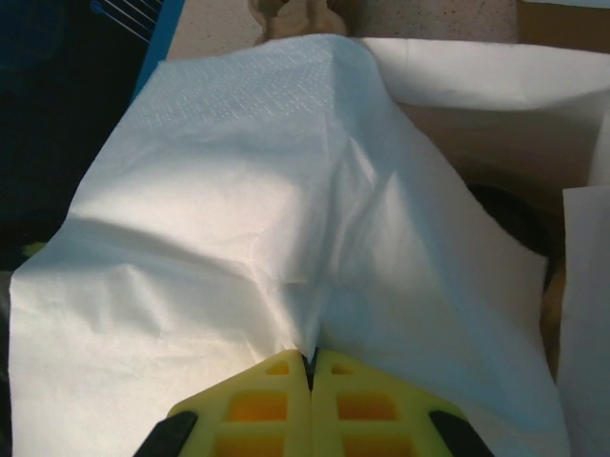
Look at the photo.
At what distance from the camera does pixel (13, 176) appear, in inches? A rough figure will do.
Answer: 22 in.
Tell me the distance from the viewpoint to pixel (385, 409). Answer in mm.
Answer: 70 mm.
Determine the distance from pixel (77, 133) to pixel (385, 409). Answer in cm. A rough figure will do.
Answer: 71 cm.
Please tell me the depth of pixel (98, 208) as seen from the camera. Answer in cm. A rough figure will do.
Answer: 11 cm.
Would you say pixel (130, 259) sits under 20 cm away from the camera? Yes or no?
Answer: Yes.
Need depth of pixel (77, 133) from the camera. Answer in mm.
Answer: 619 mm.
